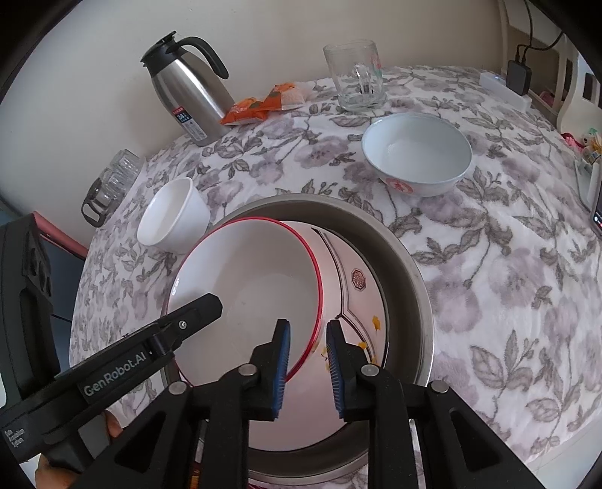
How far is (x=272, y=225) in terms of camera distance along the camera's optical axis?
0.141m

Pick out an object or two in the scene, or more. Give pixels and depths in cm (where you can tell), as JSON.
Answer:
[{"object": "white square bowl", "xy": [174, 217]}, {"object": "steel thermos", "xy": [188, 97], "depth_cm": 31.5}, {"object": "patterned white plate", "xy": [357, 286], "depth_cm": 15.9}, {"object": "steel basin", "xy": [409, 270], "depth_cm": 13.7}, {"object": "glass mug", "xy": [355, 78]}, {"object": "red-rimmed white plate", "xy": [256, 278], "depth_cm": 17.3}]

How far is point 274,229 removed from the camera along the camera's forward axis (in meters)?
0.142

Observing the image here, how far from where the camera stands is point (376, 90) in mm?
268

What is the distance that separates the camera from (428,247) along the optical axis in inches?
7.75

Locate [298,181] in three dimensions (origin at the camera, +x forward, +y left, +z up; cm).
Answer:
(28.1, 0.9, 10.7)

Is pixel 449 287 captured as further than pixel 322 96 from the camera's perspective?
No

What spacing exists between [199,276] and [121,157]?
64.7 centimetres

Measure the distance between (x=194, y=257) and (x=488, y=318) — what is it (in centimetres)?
24.8

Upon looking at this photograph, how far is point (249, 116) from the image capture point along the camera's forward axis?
14.43 inches

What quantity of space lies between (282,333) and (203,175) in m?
0.375

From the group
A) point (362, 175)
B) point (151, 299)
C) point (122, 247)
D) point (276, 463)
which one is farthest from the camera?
point (122, 247)

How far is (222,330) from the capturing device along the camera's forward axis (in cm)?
16.4

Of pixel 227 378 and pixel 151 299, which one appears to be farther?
pixel 151 299

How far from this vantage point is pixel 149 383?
0.244m

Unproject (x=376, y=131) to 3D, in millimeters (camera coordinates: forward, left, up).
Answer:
(212, -77, 145)

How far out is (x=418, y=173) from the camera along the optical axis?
0.208 m

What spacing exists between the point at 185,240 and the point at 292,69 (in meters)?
0.458
